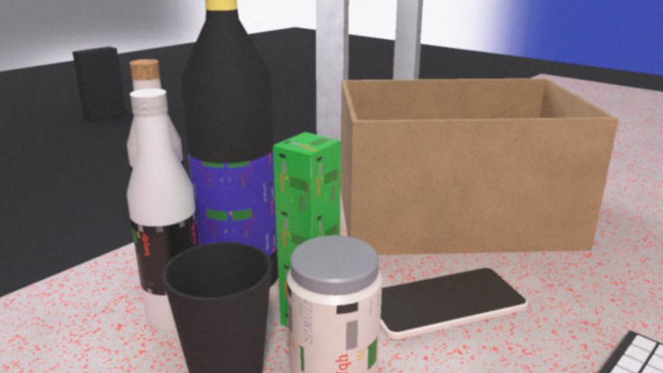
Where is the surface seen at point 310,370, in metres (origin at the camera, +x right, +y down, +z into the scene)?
(-0.017, 0.150, 0.463)

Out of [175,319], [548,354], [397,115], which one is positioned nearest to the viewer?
[175,319]

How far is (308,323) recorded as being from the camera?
0.45 meters

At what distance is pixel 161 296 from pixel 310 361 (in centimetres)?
17.2

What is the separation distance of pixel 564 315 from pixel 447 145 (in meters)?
0.22

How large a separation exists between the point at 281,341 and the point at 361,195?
197mm

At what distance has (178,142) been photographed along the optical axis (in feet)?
2.14

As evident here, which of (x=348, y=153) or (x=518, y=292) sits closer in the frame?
(x=518, y=292)

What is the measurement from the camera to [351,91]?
80.5 centimetres

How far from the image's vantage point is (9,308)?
1.935ft

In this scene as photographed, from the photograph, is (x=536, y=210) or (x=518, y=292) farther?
(x=536, y=210)

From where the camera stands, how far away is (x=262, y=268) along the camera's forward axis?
47.7cm

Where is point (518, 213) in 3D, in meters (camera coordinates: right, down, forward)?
(0.224, 0.032, 0.677)

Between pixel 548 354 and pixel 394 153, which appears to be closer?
pixel 548 354

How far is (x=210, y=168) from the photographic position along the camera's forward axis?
0.55 m

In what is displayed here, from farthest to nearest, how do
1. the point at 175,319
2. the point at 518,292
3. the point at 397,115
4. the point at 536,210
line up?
the point at 397,115 > the point at 536,210 > the point at 518,292 > the point at 175,319

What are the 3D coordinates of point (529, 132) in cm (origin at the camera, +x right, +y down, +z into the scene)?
(22.3, -6.0, 63.5)

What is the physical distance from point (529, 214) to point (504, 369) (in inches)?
8.96

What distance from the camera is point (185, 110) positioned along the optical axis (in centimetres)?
54.7

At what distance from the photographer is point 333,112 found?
97.45 inches

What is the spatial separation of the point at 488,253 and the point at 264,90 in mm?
346

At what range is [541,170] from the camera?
2.149 feet

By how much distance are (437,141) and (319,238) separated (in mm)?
220
